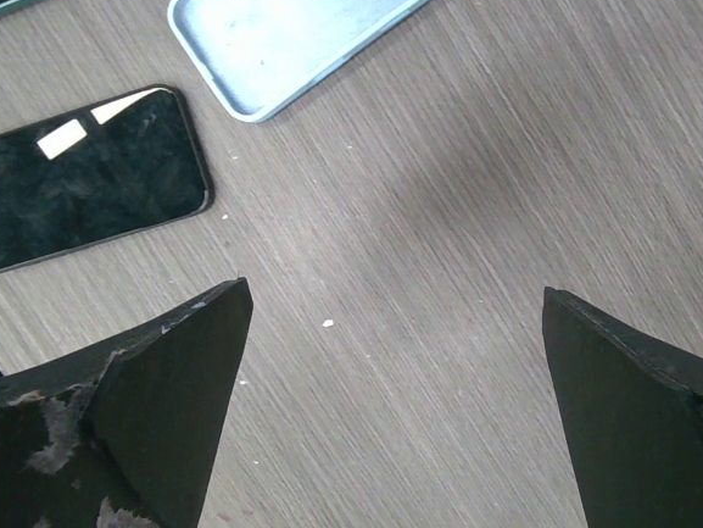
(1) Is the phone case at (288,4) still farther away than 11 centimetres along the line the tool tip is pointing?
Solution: Yes
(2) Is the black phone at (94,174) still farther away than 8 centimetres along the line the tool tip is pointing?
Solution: Yes
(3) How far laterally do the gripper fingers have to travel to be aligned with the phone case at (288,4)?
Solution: Left: 5.6 centimetres
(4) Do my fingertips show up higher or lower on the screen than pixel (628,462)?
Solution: Higher
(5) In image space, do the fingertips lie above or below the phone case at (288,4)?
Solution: Below
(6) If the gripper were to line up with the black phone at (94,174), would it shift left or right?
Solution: Left
